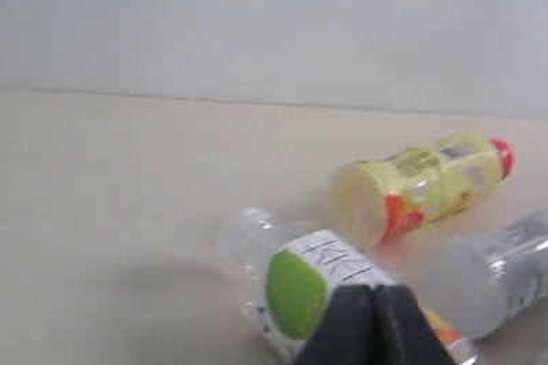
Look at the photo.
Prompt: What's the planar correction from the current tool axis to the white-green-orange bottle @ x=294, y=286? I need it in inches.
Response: The alignment correction needed for the white-green-orange bottle @ x=294, y=286 in the end effector's frame is 1.7 inches to the left and 5.0 inches down.

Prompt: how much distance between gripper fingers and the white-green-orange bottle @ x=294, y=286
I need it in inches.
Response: The fingertips are 10.2 inches from the white-green-orange bottle @ x=294, y=286.

